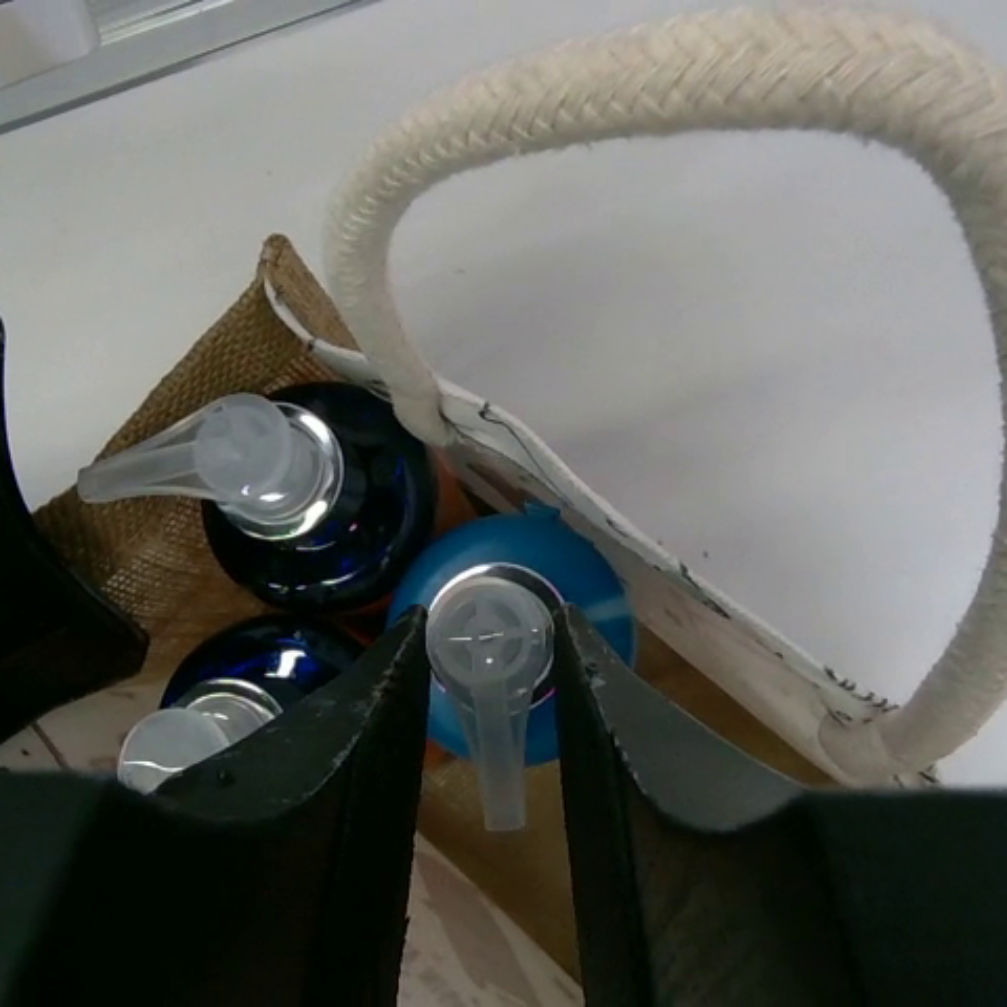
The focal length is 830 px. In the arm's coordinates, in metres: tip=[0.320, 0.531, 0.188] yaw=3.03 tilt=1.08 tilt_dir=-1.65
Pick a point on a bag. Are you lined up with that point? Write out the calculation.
Bag: at (880, 78)
Where the gripper would land if lowered vertically: (489, 621)
Gap right in the image ≈ 0.036 m
Gap up in the image ≈ 0.035 m
Image right, in the arm's axes = (cos(yaw), sin(yaw)) = (cos(3.03), sin(3.03)) = (-0.994, 0.111)
Image up, in the arm's axes = (-sin(yaw), cos(yaw)) = (-0.111, -0.994)
Move = gap right × image right + gap up × image up = 0.036 × (-0.994, 0.111) + 0.035 × (-0.111, -0.994) = (-0.040, -0.031) m
New position = tip + move = (0.320, 0.531) + (-0.040, -0.031) = (0.280, 0.500) m
Length of the move = √((-0.040)² + (-0.031)²) = 0.051 m
Lined up (within 0.02 m)? 0.051 ≥ 0.02, so no
